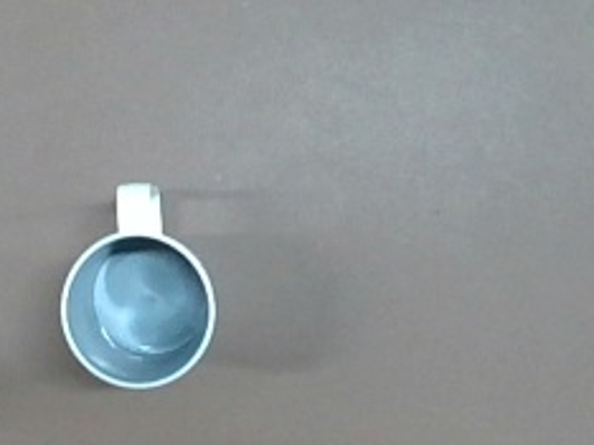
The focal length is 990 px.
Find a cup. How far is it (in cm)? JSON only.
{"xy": [135, 296], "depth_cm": 61.1}
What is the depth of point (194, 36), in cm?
58.7
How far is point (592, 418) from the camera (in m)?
0.613
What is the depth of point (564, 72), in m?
0.579
